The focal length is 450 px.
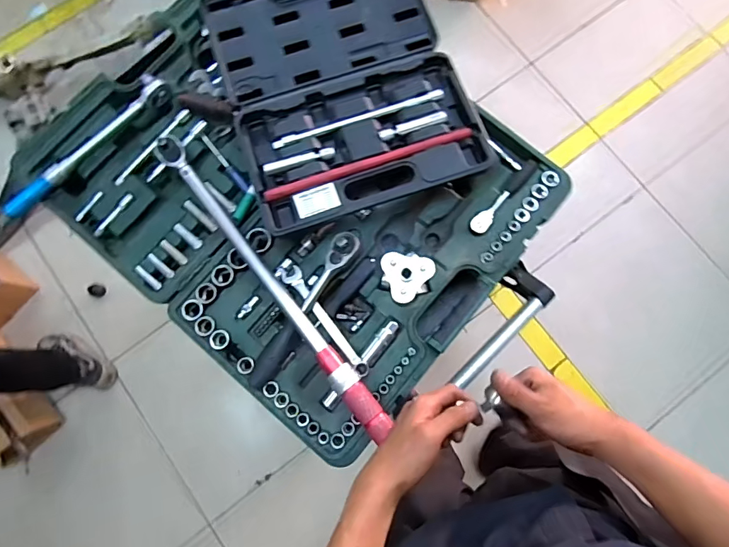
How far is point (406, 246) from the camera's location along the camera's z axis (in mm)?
676

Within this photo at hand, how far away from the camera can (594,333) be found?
4.980 ft

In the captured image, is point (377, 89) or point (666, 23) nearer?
point (377, 89)

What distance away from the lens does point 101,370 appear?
146.3 centimetres

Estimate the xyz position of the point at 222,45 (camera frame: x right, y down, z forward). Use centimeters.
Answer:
(-21.4, -34.6, 68.7)

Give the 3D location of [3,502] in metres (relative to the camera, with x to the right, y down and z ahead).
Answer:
(-1.071, 0.681, 1.371)

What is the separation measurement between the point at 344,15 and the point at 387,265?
0.395 m

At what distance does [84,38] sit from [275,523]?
5.925 ft

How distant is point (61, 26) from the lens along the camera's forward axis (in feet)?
5.561

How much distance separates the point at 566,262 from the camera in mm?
1539

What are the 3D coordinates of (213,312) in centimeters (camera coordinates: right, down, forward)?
(-21.5, 5.5, 64.9)

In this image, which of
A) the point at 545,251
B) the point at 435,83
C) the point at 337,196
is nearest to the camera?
the point at 337,196

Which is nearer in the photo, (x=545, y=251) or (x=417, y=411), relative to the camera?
(x=417, y=411)

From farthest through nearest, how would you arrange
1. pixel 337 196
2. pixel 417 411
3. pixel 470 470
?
1. pixel 470 470
2. pixel 337 196
3. pixel 417 411

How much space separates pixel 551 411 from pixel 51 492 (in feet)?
5.186

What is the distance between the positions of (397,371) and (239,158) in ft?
1.304

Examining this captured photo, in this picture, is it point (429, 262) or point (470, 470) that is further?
point (470, 470)

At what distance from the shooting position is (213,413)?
4.938 ft

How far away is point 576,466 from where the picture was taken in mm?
580

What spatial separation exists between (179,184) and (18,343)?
1.238 metres

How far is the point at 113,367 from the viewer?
1.509 m

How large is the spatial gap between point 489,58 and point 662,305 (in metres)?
1.139

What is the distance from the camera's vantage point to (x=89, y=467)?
143.0 centimetres
